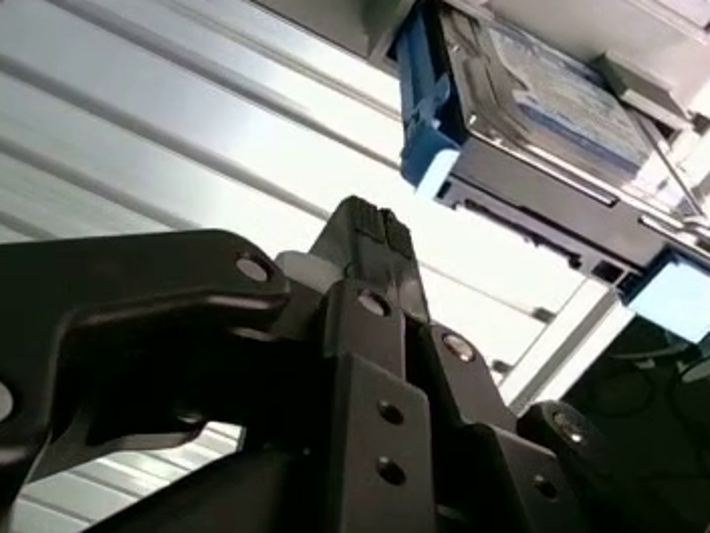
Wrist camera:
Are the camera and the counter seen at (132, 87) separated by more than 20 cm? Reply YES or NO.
YES

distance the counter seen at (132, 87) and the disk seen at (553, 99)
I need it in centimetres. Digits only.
19.3

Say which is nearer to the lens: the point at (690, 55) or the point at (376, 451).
point at (376, 451)

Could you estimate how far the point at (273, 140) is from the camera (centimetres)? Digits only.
37.5

